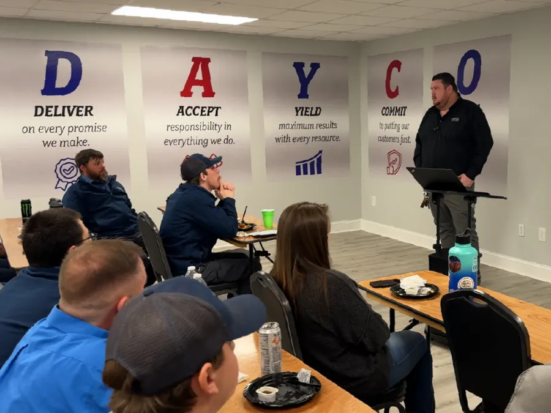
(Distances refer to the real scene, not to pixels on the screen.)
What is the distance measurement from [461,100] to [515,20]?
117 cm

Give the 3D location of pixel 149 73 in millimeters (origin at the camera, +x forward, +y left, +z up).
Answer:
(5949, 1457, 1531)

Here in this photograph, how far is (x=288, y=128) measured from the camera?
6.87m

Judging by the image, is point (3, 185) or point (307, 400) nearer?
point (307, 400)

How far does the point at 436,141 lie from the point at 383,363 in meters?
3.27

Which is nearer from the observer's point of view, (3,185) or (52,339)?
(52,339)

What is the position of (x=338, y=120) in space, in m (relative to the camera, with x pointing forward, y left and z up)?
(7.23, -0.88, 1.21)

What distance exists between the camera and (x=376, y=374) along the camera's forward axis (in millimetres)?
1989

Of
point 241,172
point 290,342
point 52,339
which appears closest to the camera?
point 52,339

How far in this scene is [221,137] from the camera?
253 inches

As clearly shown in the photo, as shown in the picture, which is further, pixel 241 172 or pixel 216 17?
pixel 241 172

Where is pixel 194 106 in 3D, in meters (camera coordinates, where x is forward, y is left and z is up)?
(6.23, 0.98, 1.20)

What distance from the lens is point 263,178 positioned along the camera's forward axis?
6770 millimetres

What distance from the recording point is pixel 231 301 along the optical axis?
3.57 ft

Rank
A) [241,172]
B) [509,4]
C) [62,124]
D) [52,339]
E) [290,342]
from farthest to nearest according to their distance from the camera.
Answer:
1. [241,172]
2. [62,124]
3. [509,4]
4. [290,342]
5. [52,339]

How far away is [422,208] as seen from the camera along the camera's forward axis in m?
6.41

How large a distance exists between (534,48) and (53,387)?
5.13m

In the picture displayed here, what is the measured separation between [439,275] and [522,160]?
297 centimetres

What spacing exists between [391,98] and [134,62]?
128 inches

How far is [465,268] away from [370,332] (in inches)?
24.2

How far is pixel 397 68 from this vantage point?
6.61m

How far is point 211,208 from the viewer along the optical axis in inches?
138

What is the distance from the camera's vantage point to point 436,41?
19.6 feet
